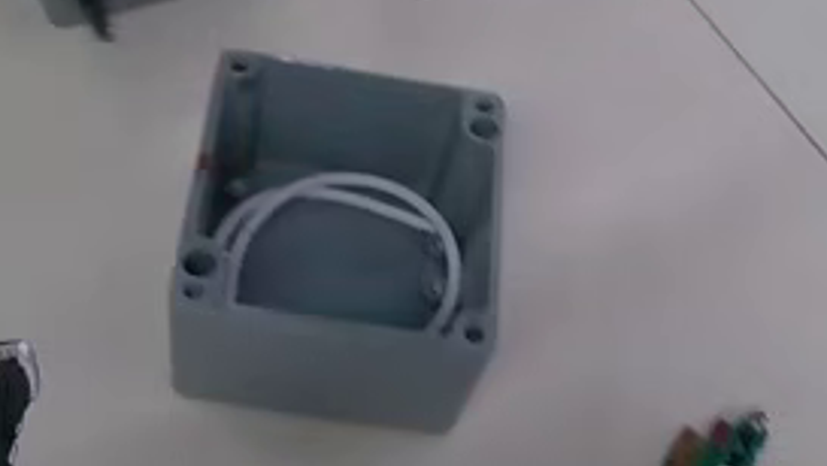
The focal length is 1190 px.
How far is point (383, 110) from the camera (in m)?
0.282
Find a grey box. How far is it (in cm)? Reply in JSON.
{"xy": [325, 331], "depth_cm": 24.5}
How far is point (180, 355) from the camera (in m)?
0.266
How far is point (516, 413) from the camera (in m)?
0.296
